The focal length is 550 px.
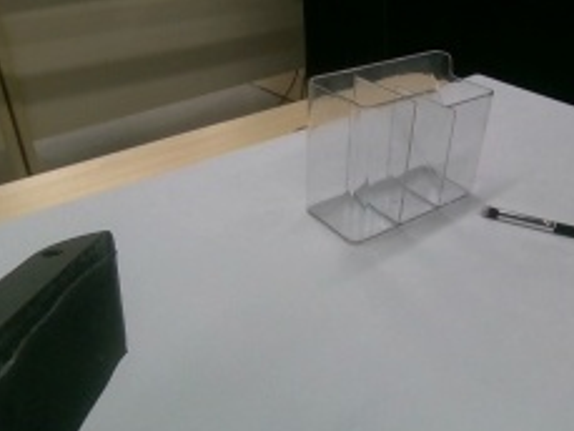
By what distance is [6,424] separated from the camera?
6.3 cm

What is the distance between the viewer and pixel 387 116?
32.8 cm

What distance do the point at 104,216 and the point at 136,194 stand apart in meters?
0.036

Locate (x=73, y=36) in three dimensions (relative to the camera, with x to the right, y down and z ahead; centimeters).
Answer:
(-54.8, -46.2, 142.6)

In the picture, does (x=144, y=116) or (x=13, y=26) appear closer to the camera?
(x=13, y=26)

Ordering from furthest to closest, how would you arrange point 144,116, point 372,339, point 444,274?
point 144,116 > point 444,274 > point 372,339

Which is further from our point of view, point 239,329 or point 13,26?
point 13,26

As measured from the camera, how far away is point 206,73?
1713 mm

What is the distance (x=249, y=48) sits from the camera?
69.69 inches

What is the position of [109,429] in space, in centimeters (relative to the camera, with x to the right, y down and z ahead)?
(-8.1, 9.7, 24.9)

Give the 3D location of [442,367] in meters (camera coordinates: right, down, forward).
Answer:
(0.081, 0.079, 0.279)

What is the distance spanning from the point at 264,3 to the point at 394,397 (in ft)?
5.428

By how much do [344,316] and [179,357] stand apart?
0.094m

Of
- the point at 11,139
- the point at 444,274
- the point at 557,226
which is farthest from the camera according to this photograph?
the point at 11,139

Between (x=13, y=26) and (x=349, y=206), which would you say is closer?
(x=349, y=206)

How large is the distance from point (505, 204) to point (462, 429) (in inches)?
8.49

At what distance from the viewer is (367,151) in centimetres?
33.4

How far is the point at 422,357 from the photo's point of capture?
284 mm

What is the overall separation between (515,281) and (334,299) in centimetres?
11.6

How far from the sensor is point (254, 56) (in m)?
1.792

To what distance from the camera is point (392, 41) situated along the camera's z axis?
135.8 centimetres

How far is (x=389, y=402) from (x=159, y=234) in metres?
0.198

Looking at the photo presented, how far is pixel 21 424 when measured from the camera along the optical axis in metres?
0.065
